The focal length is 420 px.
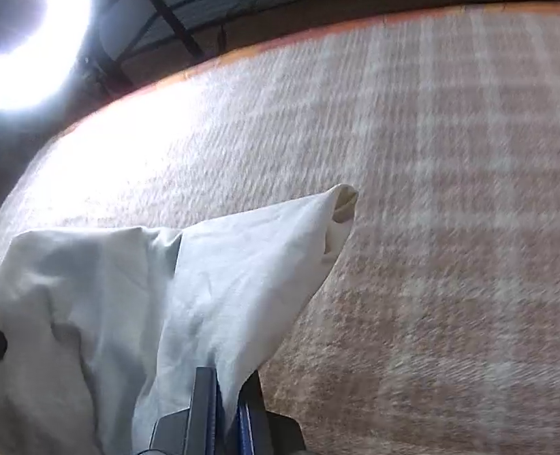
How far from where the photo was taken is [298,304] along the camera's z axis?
12.6cm

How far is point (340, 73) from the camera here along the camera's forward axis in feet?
1.086

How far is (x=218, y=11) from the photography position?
0.836m

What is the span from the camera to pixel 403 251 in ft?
0.691

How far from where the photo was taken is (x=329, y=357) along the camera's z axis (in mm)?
190

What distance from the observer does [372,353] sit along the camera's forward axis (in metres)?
0.184

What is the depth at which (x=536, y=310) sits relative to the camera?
16.2cm

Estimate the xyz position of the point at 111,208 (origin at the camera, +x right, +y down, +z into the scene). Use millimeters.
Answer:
(-153, -20, 363)

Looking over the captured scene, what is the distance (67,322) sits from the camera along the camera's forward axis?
18.7cm

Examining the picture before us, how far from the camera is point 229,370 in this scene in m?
0.109

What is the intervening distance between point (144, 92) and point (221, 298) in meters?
0.454

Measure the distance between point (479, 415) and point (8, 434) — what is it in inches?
9.24

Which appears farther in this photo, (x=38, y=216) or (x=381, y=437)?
(x=38, y=216)

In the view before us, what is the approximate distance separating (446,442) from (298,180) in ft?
0.599

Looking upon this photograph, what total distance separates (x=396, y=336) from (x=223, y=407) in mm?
106

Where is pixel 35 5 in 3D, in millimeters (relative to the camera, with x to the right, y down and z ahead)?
(-302, -301, 424)

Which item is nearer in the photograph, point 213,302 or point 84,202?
point 213,302

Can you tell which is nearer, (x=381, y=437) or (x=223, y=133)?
(x=381, y=437)

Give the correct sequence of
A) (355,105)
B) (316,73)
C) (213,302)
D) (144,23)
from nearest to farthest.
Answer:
(213,302) < (355,105) < (316,73) < (144,23)

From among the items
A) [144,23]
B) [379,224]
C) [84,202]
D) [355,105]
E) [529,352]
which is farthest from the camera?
[144,23]

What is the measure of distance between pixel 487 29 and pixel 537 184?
17.0 centimetres

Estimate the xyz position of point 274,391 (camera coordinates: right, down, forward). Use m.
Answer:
(-0.001, 0.079, 0.192)

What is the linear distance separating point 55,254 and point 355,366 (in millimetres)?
166
